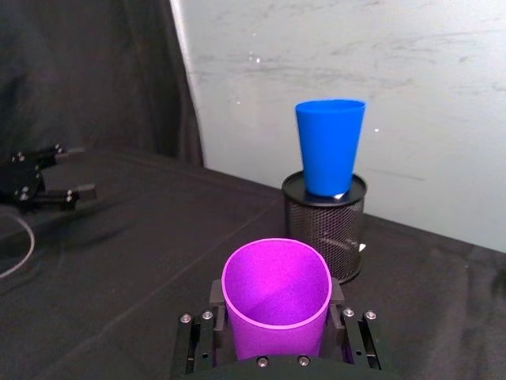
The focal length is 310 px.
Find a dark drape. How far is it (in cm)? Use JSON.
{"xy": [93, 75], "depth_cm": 80.1}
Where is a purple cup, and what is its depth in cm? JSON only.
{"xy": [277, 281], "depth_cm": 17.3}
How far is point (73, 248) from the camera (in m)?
0.421
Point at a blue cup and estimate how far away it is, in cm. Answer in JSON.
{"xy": [329, 124], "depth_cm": 26.0}
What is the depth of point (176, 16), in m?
0.920
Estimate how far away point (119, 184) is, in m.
0.610
